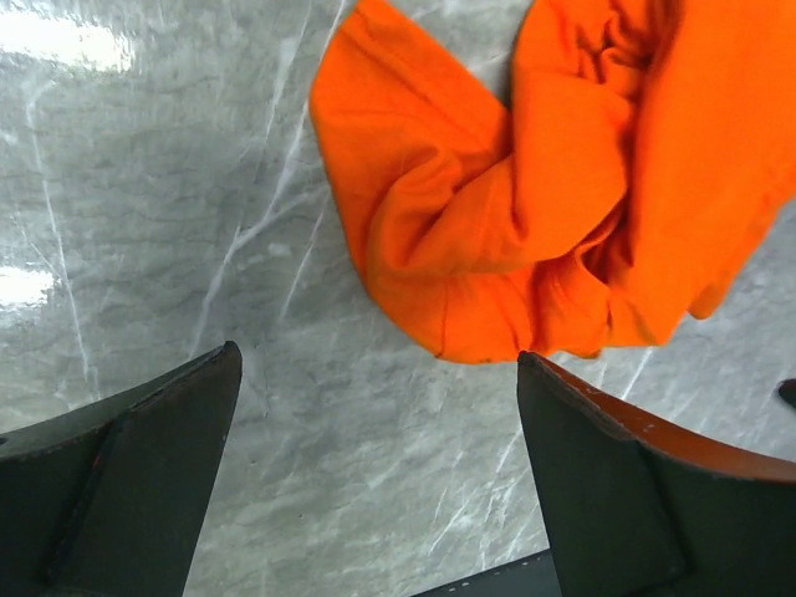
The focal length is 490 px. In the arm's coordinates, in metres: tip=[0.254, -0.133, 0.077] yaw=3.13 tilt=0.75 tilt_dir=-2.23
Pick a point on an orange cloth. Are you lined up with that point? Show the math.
Orange cloth: at (590, 214)
Spot straight below the gripper: (304, 299)
Error right in the image ≈ 0.106 m
Error up in the image ≈ 0.036 m
Image right, in the arm's axes = (cos(yaw), sin(yaw)) = (cos(3.13), sin(3.13)) = (-1.000, 0.012)
Image up, in the arm's axes = (-sin(yaw), cos(yaw)) = (-0.012, -1.000)
Move = error right × image right + error up × image up = 0.106 × (-1.000, 0.012) + 0.036 × (-0.012, -1.000) = (-0.106, -0.035) m
Goal = tip + move = (0.254, -0.133) + (-0.106, -0.035) = (0.148, -0.168) m
Length of the move = √((-0.106)² + (-0.035)²) = 0.112 m
Lined up (within 0.02 m)? 0.112 ≥ 0.02, so no
